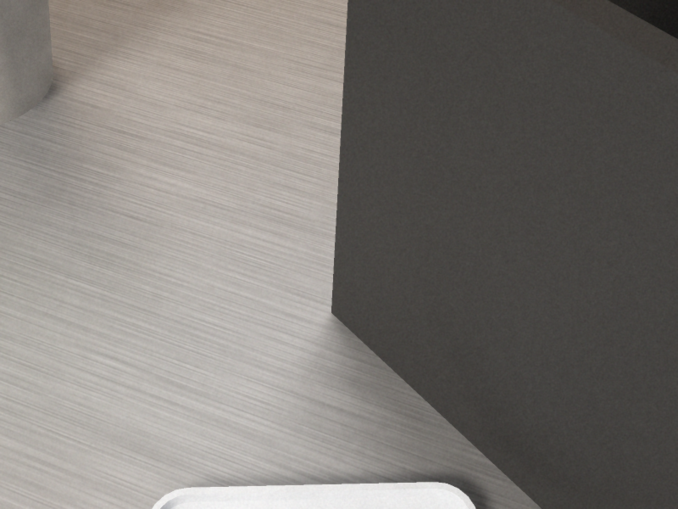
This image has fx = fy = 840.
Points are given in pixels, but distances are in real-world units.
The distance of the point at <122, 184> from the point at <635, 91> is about 326 mm.
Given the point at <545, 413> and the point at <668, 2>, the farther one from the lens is the point at <668, 2>.
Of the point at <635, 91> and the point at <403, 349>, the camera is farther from the point at <403, 349>.
